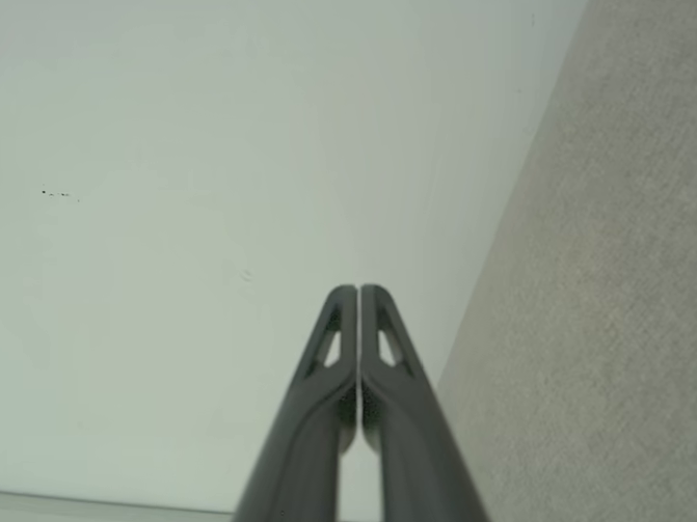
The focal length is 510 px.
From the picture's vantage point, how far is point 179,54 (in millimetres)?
534

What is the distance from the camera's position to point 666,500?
17.9cm

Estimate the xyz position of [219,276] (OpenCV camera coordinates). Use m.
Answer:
(-0.171, 0.020, 0.677)

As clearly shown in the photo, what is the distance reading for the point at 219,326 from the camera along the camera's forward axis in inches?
28.32

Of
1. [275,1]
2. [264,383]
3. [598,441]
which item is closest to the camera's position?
[598,441]

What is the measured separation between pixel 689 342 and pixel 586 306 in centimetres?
7.3

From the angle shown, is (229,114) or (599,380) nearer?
(599,380)

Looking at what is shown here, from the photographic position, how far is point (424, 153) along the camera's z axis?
0.59 meters

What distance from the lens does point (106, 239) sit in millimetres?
647

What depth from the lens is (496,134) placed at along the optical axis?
57.5 centimetres

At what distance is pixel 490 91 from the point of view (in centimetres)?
55.0

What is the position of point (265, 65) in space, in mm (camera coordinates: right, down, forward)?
(-87, -204, 538)

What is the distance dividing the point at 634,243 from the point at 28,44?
0.60 metres

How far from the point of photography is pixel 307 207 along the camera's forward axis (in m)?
0.62

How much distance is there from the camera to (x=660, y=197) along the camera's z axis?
208mm

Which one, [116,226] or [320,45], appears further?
[116,226]

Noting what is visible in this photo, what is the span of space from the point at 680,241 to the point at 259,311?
0.58m

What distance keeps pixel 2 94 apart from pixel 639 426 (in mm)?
661

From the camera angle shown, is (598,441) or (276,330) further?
(276,330)

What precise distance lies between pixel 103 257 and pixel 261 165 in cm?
24.9

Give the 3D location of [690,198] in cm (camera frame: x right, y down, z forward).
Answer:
(12.9, -2.4, 19.1)

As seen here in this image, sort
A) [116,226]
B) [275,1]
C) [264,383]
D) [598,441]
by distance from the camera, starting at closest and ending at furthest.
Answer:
[598,441] < [275,1] < [116,226] < [264,383]

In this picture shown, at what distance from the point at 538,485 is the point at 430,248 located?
407 mm
